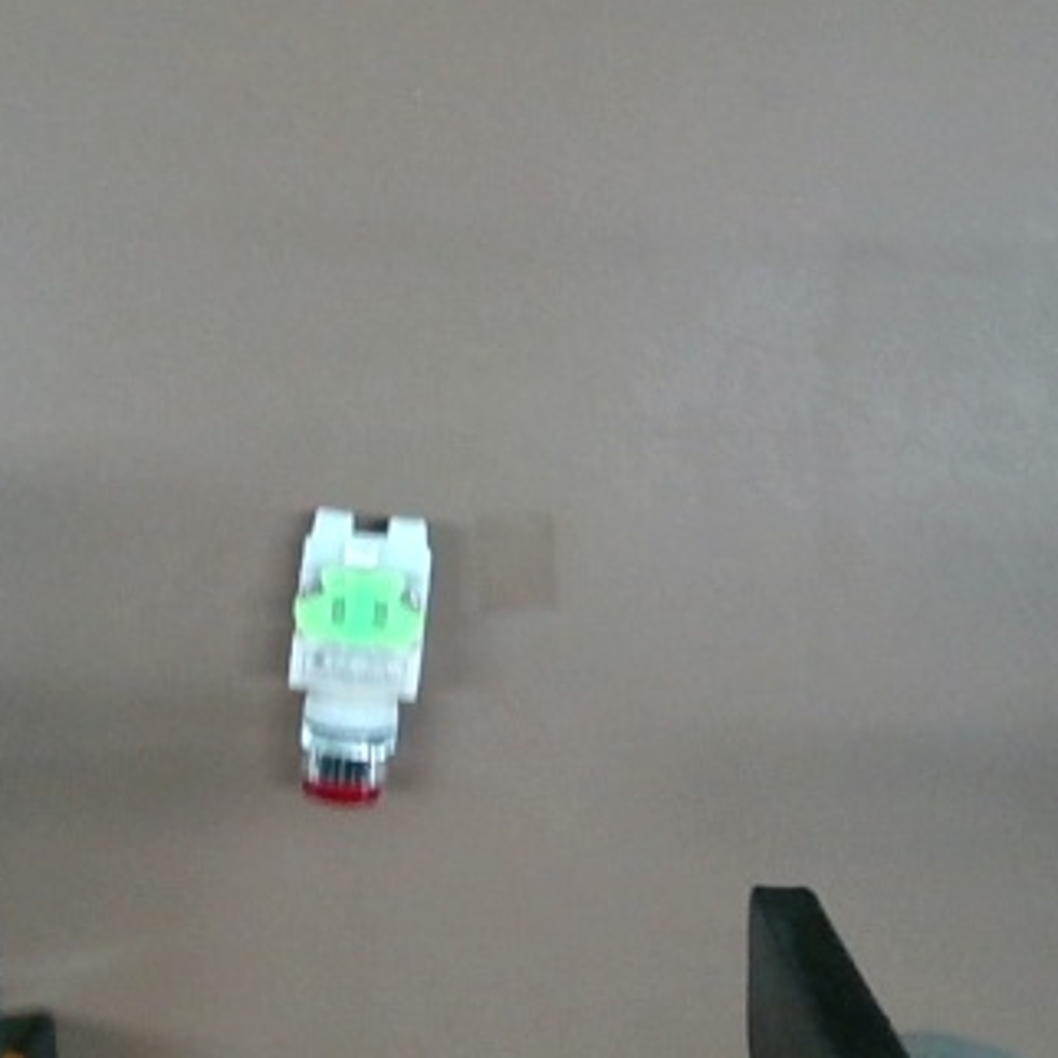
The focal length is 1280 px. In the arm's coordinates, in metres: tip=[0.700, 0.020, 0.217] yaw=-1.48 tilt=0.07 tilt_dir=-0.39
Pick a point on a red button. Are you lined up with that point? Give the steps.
Red button: pixel (356, 652)
Spot straight below the gripper: (401, 645)
Offset right in the image ≈ -0.013 m
Offset up in the image ≈ -0.002 m
Image right, in the arm's axes = (cos(yaw), sin(yaw)) = (cos(-1.48), sin(-1.48)) = (0.091, -0.996)
Image up, in the arm's axes = (-sin(yaw), cos(yaw)) = (0.996, 0.091)
Move = offset right · image right + offset up · image up = -0.013 · (0.091, -0.996) + (-0.002) · (0.996, 0.091) = (-0.003, 0.013) m
Target = tip + move = (0.700, 0.020) + (-0.003, 0.013) = (0.697, 0.033) m
Length of the move = √((-0.003)² + 0.013²) = 0.013 m
Lined up (within 0.02 m)? 0.013 < 0.02, so yes
